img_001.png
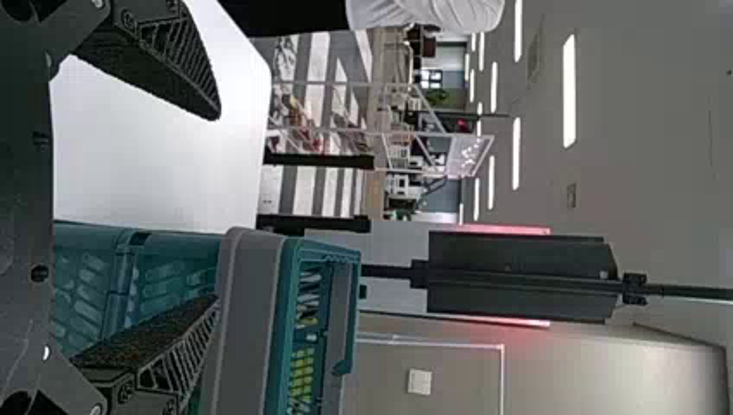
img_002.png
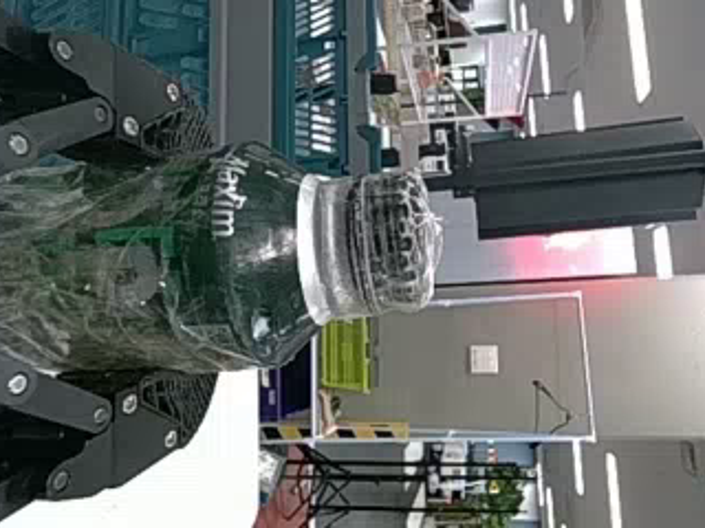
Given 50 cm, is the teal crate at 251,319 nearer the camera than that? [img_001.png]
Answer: Yes
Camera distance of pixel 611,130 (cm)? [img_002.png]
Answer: 149.6 cm
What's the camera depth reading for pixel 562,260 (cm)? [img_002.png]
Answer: 213.0 cm
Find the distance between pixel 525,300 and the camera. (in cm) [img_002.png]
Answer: 210.6 cm
